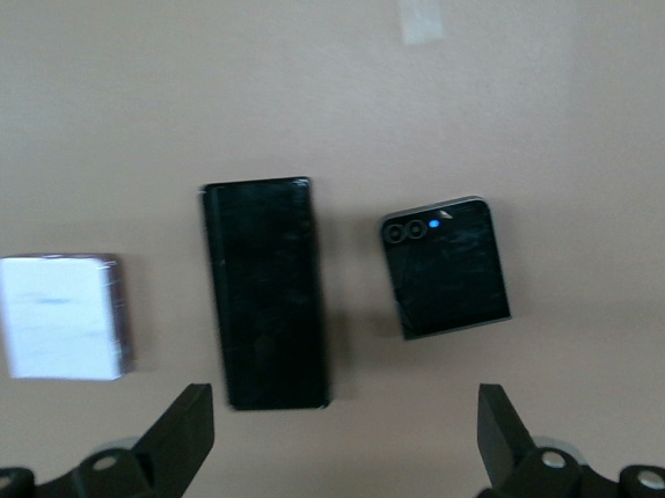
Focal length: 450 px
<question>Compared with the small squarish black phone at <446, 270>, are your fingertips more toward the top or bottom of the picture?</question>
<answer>Bottom</answer>
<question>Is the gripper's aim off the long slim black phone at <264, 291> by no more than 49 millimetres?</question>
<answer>No</answer>
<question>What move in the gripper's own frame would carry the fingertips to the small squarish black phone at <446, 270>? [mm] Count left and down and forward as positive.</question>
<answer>(-56, -23, +125)</answer>
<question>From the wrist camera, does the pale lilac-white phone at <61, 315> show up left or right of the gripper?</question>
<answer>left</answer>
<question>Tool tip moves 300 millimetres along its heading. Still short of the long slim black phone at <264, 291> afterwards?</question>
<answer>No</answer>
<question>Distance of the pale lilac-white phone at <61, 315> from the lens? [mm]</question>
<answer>298</answer>
